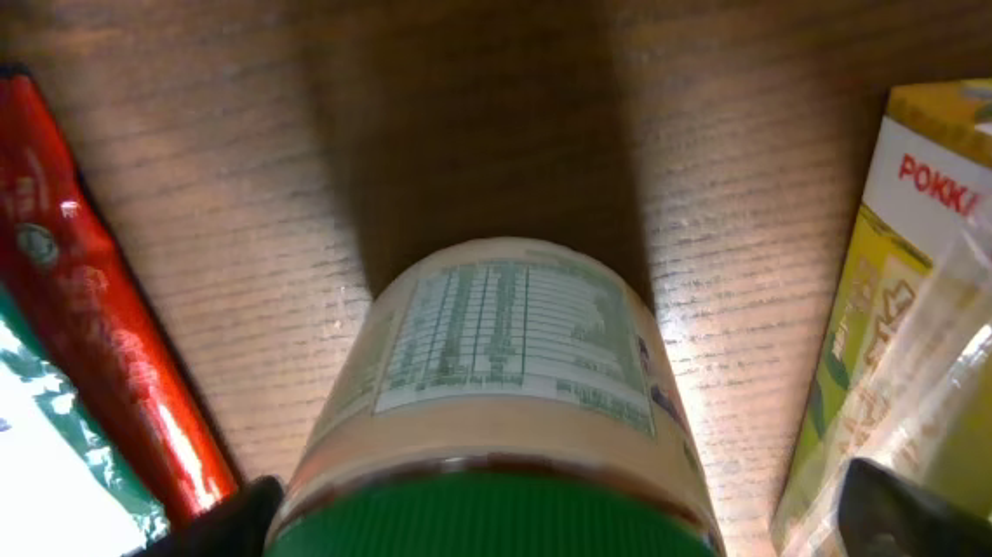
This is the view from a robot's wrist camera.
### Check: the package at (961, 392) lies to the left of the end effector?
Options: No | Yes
No

